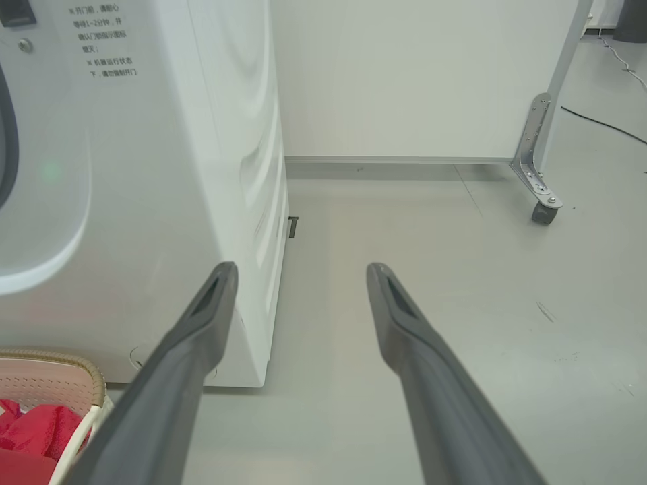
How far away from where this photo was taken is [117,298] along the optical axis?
11.82 inches

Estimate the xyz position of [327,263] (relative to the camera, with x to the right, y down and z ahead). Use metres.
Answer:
(0.005, 0.039, 0.651)

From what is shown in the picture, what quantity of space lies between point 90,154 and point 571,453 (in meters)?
0.586

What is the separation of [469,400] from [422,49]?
2.418 feet

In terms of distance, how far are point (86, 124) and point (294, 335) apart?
0.412 m

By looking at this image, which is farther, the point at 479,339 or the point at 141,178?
the point at 479,339

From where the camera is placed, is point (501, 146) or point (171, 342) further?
point (501, 146)

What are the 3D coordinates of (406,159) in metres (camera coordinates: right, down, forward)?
(0.195, -0.200, 0.826)

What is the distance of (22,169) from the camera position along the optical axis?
22.6 cm

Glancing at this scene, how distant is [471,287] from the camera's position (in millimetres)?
616

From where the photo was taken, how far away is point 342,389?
1.513 feet

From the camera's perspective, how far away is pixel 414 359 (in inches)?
2.98

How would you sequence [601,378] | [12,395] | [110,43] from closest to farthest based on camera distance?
[110,43]
[12,395]
[601,378]

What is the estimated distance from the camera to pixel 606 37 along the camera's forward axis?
221.0cm

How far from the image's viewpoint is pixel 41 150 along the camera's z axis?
0.710 ft

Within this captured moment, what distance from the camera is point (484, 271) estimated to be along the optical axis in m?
0.645

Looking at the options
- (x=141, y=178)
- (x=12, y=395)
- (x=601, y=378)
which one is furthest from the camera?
(x=601, y=378)

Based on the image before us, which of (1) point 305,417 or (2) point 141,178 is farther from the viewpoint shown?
(1) point 305,417

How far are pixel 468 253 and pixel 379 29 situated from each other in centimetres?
46.2

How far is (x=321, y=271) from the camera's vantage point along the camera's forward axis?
2.077ft

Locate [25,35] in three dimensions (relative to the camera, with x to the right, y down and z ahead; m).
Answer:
(-0.175, -0.123, 0.169)

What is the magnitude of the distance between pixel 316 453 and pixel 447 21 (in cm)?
73.9

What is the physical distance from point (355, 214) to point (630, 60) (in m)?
1.984
